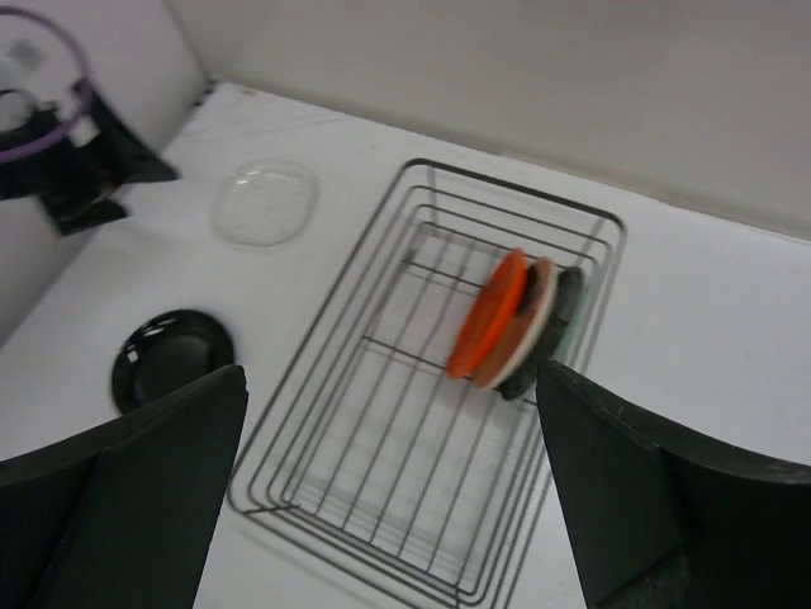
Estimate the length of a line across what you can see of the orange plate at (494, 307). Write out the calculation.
Physical span ≈ 14.1 cm
Edge pixels: (453, 379), (524, 255)
Span in the image = √((524 - 453)² + (379 - 255)²) = 143 px
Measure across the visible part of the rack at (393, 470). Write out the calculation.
Physical span ≈ 50.4 cm
Edge pixels: (358, 578), (489, 178)
Span in the image = √((489 - 358)² + (578 - 178)²) = 421 px
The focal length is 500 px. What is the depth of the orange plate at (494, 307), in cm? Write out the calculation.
Distance from the camera = focal length × physical span / span in the image = 500 × 14.1 / 143 = 49.3 cm
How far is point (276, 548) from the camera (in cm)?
50.1
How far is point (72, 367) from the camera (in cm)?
61.0
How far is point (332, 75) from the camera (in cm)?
72.0
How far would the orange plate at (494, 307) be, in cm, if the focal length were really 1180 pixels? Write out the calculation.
Distance from the camera = focal length × physical span / span in the image = 1180 × 14.1 / 143 = 116.3 cm
